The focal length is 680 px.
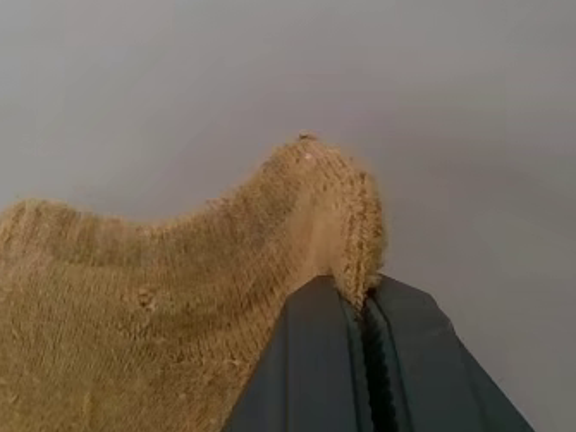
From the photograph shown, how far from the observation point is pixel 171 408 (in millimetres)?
105

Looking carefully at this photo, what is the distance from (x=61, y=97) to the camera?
172mm

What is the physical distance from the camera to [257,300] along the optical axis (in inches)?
4.43

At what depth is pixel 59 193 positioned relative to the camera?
147mm

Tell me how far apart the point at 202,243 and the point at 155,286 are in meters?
0.011

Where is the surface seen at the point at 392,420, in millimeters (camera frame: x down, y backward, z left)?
(20, -67, -10)

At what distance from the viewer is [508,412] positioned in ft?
0.220

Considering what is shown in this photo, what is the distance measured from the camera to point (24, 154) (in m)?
0.157

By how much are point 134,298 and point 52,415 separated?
2.3 cm

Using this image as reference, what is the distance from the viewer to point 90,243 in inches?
4.81

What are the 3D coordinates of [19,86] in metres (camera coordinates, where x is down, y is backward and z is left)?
(-0.033, -0.174, 0.069)

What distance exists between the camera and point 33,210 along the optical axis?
130mm

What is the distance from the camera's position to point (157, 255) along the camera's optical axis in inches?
4.66

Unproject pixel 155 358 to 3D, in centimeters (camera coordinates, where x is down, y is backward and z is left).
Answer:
(2.3, -10.9, 2.2)
